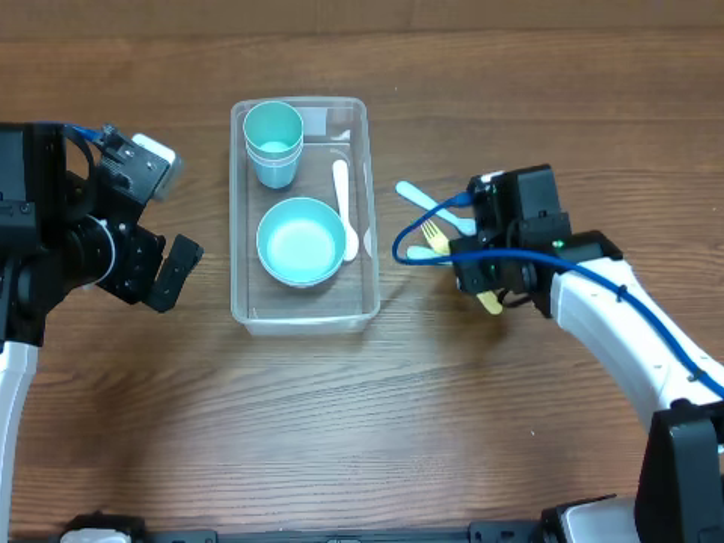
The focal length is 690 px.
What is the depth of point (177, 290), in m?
0.58
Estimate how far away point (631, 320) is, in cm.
52.6
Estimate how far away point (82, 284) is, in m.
0.53
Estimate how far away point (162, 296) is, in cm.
58.6
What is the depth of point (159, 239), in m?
0.56
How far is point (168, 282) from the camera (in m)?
0.58
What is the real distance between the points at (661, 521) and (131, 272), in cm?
43.0
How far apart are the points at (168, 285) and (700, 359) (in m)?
0.41
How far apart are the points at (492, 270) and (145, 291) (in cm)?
38.6
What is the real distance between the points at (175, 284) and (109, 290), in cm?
5.6
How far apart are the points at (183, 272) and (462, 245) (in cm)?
35.3
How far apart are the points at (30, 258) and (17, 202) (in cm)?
5.0
